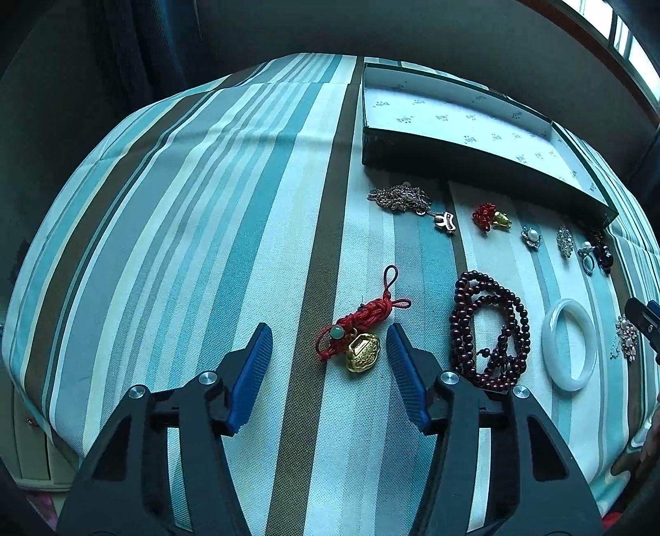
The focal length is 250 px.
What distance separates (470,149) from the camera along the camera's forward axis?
149 millimetres

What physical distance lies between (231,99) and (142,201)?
0.19 metres

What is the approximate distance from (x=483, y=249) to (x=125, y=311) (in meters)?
0.25

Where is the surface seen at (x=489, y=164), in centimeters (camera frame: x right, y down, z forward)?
(12.5, -8.0, 15.7)

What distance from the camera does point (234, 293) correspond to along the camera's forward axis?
13.7 centimetres

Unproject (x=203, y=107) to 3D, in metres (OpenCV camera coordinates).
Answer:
(-0.172, -0.217, 0.264)

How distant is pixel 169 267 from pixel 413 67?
0.57 m

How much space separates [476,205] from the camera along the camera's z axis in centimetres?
17.5

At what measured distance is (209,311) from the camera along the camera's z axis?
131mm

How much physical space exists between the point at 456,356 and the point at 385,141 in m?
0.14

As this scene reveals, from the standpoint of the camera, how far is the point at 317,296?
0.451 feet

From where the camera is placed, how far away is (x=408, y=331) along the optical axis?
5.03 inches

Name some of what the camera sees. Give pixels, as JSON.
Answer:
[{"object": "knotted red cord", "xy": [368, 315]}, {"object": "dark red bead strand", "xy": [488, 330]}, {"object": "smooth white bangle", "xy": [569, 344]}]

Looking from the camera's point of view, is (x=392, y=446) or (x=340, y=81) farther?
(x=340, y=81)

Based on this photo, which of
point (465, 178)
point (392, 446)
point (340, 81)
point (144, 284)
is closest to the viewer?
point (392, 446)

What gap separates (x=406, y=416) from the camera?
0.347 ft

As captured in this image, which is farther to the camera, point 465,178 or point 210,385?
point 465,178

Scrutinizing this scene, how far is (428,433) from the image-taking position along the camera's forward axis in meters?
0.06
